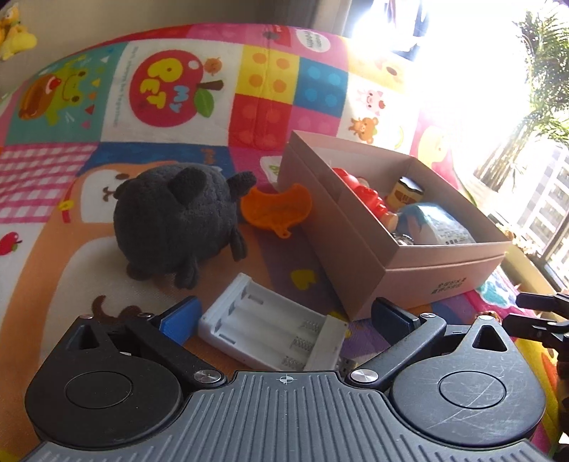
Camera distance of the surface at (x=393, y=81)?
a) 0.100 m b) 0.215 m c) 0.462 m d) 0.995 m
c) 0.462 m
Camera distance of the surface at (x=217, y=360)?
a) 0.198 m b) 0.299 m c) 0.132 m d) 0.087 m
c) 0.132 m
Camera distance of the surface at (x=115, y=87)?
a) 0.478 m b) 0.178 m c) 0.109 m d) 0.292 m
d) 0.292 m
